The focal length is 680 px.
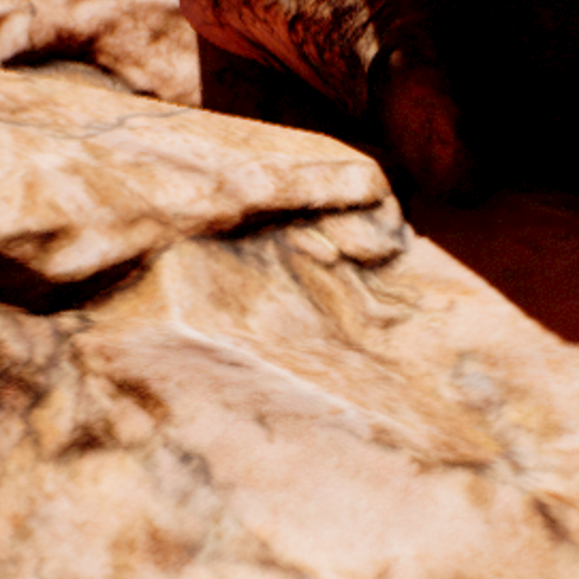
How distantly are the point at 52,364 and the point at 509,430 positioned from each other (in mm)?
3826

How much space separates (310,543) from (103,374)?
7.50 feet

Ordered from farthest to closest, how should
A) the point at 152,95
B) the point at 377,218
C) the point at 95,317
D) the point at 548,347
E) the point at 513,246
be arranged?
the point at 152,95 > the point at 377,218 > the point at 513,246 > the point at 95,317 > the point at 548,347

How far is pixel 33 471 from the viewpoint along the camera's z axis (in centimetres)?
546

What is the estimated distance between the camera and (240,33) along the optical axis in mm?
10869

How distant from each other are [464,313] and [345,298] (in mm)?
1272

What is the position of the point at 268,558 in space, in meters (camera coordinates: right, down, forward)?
(-0.13, 1.88, 4.61)

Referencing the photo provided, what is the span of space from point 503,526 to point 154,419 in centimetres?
275

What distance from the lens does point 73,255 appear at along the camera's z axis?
22.6 ft

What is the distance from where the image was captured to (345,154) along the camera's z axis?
8763 millimetres

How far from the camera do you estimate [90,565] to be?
4.93 meters

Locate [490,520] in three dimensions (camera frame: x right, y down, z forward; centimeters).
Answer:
(135, 155, 436)

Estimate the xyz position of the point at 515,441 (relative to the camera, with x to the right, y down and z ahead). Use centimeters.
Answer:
(175, 118, 503)

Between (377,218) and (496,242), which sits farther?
(377,218)

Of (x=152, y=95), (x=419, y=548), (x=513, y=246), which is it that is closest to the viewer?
(x=419, y=548)

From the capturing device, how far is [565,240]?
21.3 ft

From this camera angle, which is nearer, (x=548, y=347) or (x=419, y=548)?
(x=419, y=548)

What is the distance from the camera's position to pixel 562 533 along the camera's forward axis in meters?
4.20

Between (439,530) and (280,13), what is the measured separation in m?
7.50

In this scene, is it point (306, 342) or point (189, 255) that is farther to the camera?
point (189, 255)

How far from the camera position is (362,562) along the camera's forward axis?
4421 mm

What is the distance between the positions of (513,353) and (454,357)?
0.53 metres

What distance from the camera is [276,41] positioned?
10058 mm
